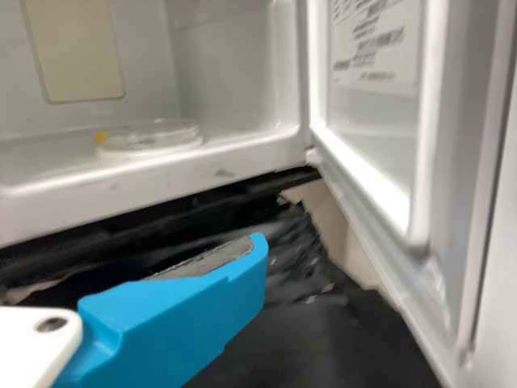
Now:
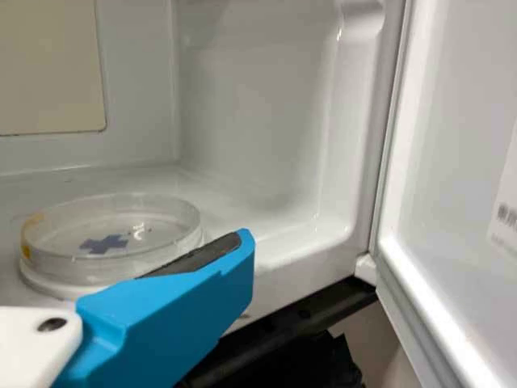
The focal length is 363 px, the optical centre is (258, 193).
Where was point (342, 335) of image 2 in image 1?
[300, 201]
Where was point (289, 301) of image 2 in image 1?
[260, 171]
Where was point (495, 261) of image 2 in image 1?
[340, 93]
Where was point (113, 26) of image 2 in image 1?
[122, 19]
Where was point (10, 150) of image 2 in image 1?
[60, 115]
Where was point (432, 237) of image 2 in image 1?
[329, 106]
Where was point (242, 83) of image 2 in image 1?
[219, 47]
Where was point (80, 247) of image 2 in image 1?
[130, 143]
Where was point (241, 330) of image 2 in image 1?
[231, 187]
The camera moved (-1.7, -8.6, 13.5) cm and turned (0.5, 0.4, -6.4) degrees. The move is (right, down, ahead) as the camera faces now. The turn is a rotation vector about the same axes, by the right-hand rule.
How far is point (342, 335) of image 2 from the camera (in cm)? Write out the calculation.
Same point in image 1: (300, 201)
Lens distortion: small
With the camera's turn undone = (300, 201) rotated by (-0.5, -0.4, 6.4) degrees = (296, 209)
Parallax in y = 209 - 335 = -126 px
Pixels from centre = 209 - 193 = 16 px
Depth = (focal length * move down - pixels from centre * move ahead) / parallax = (363 * (-8.6) - 16 * 13.5) / (-126) = (-3121.8 - 216) / (-126) = -3337.8 / (-126) = 26.5 cm
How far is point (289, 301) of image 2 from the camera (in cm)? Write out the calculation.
Same point in image 1: (260, 171)
Lens distortion: small
With the camera's turn undone = (260, 171) rotated by (-0.5, -0.4, 6.4) degrees = (260, 174)
Parallax in y = 174 - 301 = -127 px
Pixels from centre = 174 - 193 = -19 px
Depth = (focal length * move down - pixels from centre * move ahead) / parallax = (363 * (-8.6) - (-19) * 13.5) / (-127) = (-3121.8 - (-256.5)) / (-127) = -2865.3 / (-127) = 22.6 cm
